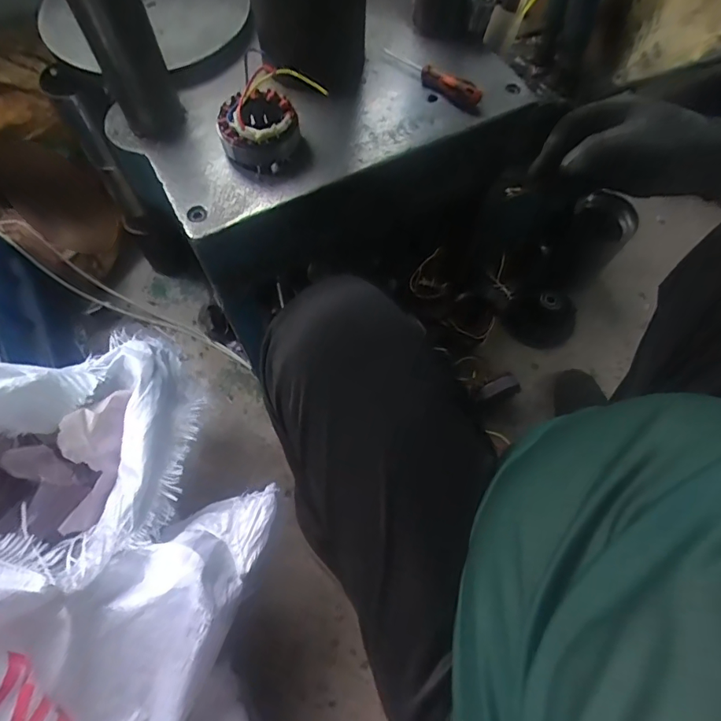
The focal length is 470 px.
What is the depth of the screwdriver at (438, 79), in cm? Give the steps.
Edge pixels: (383, 48), (477, 105)
Physical span across the view ~ 13.4 cm
Span in the image = sqrt((477 - 383)**2 + (105 - 48)**2) = 110 px
Depth = focal length * physical span / span in the image = 470 * 13.4 / 110 = 57.3 cm
